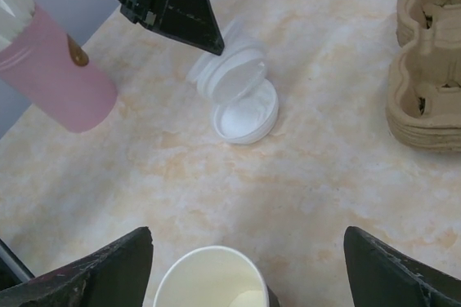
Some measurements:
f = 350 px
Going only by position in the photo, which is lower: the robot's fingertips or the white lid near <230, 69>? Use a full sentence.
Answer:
In the photo, the robot's fingertips appear lower than the white lid near <230, 69>.
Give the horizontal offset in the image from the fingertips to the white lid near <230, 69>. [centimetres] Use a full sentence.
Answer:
Lining my fingers up with the white lid near <230, 69> takes a sideways move of 2.5 centimetres to the left.
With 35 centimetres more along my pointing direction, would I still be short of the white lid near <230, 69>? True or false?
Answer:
false
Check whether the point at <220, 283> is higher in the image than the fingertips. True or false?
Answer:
False.
